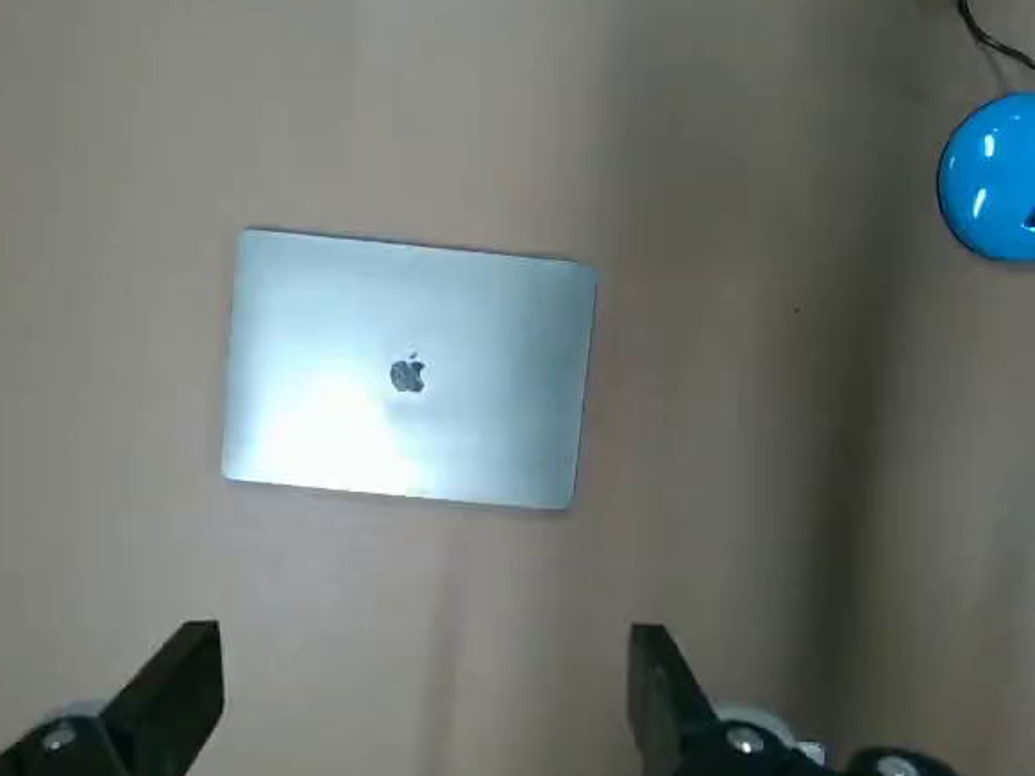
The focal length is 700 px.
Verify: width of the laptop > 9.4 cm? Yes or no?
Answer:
Yes
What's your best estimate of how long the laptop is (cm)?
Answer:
Roughly 30.5 cm
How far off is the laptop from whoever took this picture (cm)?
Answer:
Roughly 59.7 cm
